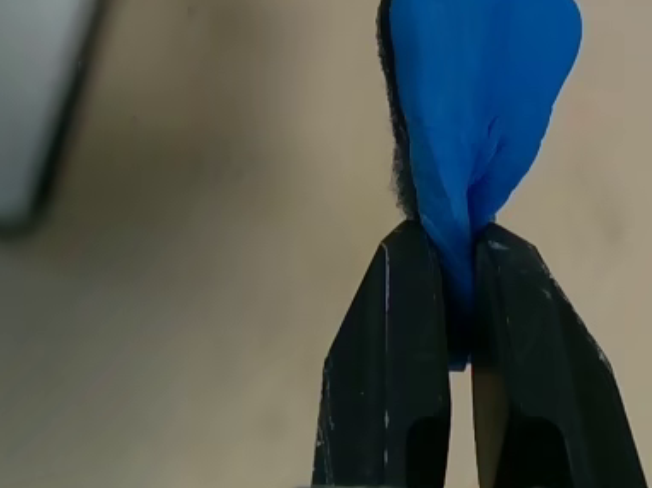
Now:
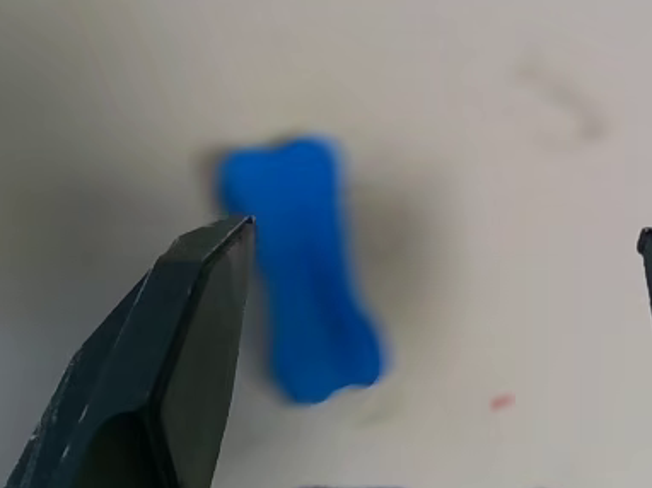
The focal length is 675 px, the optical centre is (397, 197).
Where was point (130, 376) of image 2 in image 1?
on the gripper
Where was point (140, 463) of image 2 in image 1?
on the gripper
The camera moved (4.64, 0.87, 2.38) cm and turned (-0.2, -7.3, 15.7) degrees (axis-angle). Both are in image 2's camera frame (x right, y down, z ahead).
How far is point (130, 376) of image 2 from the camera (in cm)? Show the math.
Match in image 1: it moves with the camera, so can't triangulate
Depth by eye: about 7.3 cm
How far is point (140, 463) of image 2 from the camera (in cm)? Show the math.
Match in image 1: it moves with the camera, so can't triangulate
Depth by eye: about 7.4 cm
